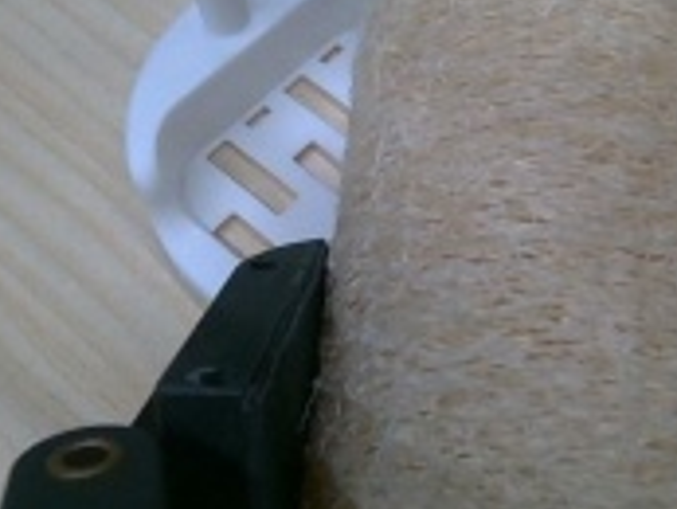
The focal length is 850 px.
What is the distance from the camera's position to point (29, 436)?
0.128m

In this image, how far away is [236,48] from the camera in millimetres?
137

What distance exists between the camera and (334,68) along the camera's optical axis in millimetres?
151

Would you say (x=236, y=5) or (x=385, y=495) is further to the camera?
(x=236, y=5)

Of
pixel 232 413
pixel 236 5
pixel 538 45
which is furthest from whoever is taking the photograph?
pixel 236 5

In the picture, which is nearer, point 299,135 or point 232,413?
point 232,413

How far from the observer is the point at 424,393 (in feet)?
0.252

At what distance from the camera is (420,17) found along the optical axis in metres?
0.099

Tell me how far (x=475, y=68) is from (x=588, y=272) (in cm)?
2.7

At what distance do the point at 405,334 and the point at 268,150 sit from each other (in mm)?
71

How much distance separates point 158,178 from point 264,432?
6.8 centimetres

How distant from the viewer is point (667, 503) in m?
0.069

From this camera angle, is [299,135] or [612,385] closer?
[612,385]

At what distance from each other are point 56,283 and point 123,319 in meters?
0.013

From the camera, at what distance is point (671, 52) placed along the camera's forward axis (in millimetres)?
91

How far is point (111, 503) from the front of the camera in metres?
0.063

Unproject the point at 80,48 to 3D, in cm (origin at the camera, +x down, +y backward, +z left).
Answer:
(-3.7, -15.9, 4.6)

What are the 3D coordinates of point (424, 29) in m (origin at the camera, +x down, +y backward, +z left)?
(-0.026, -0.098, -0.010)

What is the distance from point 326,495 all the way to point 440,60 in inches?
1.89

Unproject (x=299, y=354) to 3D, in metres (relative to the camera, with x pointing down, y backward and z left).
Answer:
(0.010, -0.083, 0.003)

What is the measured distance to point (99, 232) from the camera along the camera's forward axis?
0.142 m

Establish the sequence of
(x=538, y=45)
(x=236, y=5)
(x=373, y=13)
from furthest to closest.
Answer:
(x=236, y=5) > (x=373, y=13) > (x=538, y=45)
